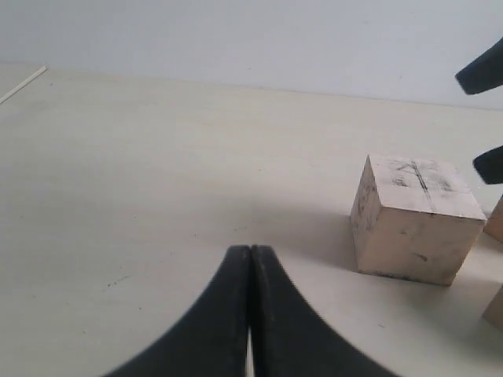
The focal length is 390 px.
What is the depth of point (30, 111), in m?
0.551
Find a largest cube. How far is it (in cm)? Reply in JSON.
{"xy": [413, 221], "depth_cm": 29.9}
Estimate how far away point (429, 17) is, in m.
0.584
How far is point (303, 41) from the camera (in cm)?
62.1
